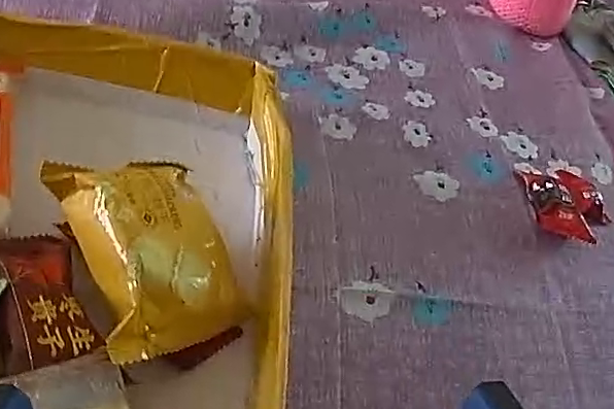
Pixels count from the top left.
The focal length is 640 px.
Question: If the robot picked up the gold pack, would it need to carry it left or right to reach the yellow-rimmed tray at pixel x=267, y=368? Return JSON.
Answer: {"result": "right"}

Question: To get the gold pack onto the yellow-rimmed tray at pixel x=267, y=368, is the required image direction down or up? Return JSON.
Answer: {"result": "down"}

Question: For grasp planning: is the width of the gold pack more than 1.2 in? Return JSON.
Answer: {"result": true}

